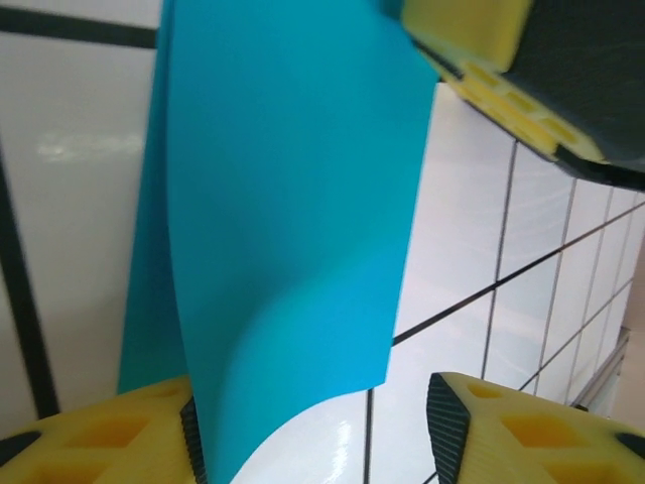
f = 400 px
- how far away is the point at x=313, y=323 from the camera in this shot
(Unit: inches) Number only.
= 4.9
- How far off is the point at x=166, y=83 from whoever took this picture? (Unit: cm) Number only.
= 8.2
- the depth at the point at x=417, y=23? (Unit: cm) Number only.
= 10.1
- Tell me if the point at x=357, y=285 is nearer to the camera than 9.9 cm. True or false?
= false
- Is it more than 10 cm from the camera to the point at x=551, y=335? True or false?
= true
